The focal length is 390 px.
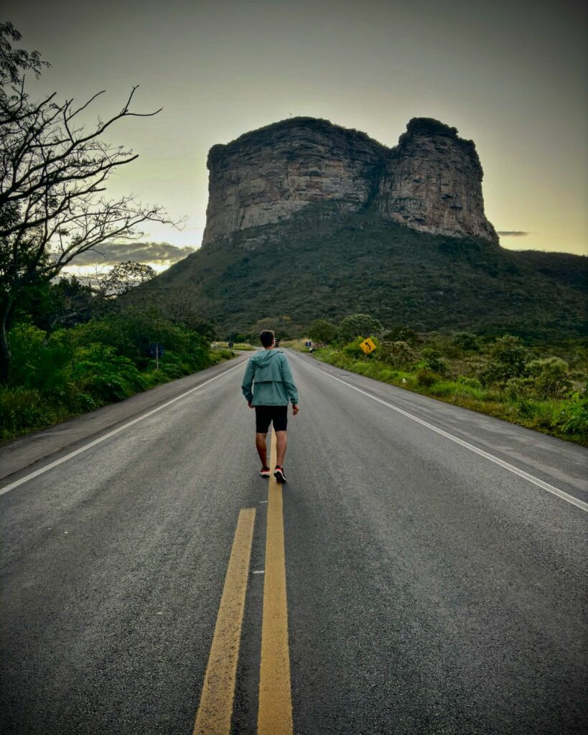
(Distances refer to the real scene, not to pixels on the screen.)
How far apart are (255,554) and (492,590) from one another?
1.71 metres

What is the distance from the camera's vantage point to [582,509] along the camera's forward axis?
4180mm

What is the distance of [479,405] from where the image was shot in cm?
1137

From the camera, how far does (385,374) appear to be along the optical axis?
19516 mm

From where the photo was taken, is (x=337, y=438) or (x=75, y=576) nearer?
(x=75, y=576)

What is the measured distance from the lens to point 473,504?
4234 millimetres

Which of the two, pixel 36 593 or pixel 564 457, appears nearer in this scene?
pixel 36 593

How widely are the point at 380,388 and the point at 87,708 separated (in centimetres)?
1444

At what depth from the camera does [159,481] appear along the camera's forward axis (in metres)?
4.88

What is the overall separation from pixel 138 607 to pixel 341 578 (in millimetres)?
1358

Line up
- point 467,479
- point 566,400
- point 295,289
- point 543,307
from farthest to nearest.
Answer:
point 295,289 → point 543,307 → point 566,400 → point 467,479

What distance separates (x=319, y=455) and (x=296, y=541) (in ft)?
9.08

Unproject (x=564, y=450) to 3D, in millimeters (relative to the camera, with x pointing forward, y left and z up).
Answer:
(6746, -4653, -1425)

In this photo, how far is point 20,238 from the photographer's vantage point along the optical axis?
10461 mm

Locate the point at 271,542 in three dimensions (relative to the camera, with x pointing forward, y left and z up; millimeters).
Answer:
(3258, 185, -1457)

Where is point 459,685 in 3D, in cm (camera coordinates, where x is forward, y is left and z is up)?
(191, -81, -155)

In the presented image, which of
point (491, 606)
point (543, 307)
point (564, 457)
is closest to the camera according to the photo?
point (491, 606)

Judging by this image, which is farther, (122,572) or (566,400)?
(566,400)

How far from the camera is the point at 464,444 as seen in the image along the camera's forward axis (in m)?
6.92

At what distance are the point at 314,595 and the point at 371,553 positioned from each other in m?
0.73

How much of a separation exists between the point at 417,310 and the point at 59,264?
55255 mm

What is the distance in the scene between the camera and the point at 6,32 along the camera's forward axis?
8.51 m

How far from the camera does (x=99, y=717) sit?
175 centimetres
